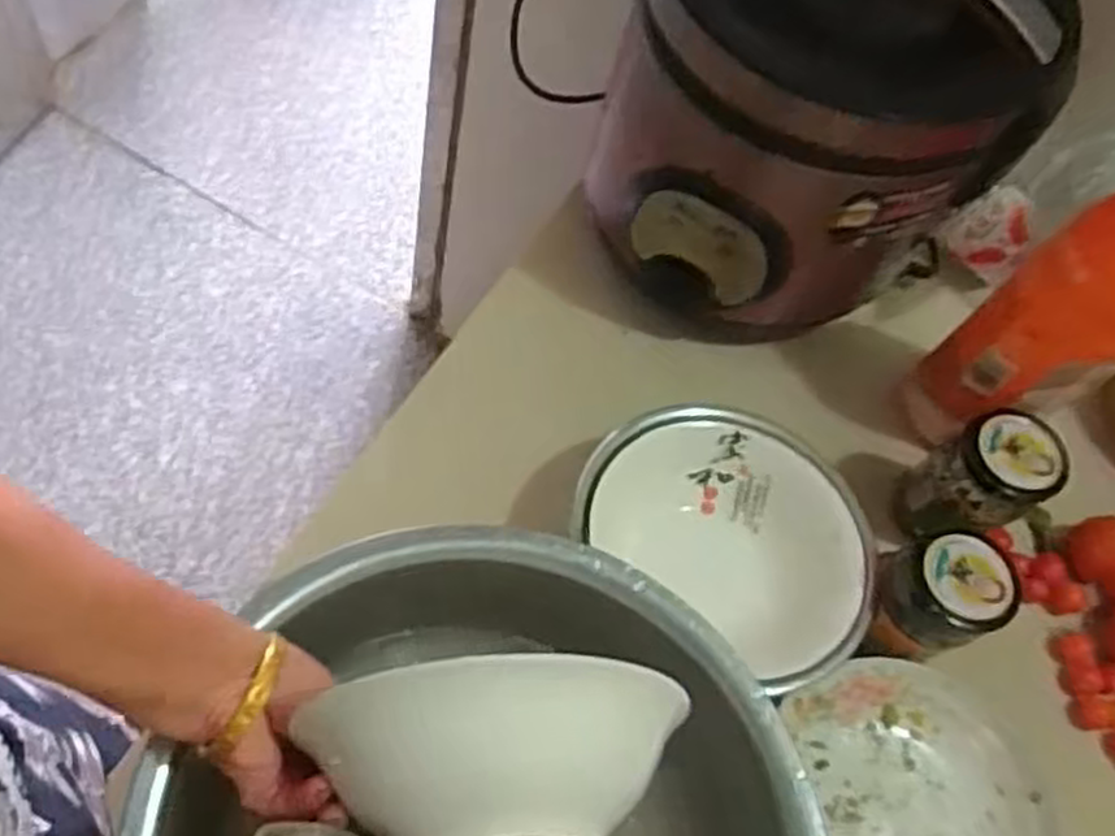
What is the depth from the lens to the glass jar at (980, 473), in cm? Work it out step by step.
Edge pixels: (903, 535), (1054, 429)
Physical size across the line of sight ≈ 12.0 cm
Size in pixels = √((1054 − 903)² + (535 − 429)²) = 184 px
Focal length ≈ 930 px
Distance from the camera = focal length × physical size ÷ size in pixels = 930 × 12.0 ÷ 184 = 60.7 cm
